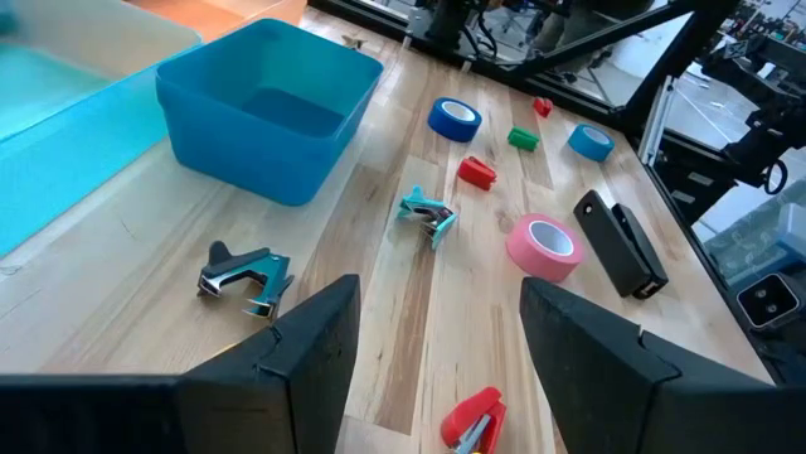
The arm's lateral step to align the jaws with the small metal-jawed staple remover located at <261, 265> is 97 millimetres left.
In the pointing direction, the distance still to close between the jaws and the small metal-jawed staple remover located at <261, 265> is 126 millimetres.
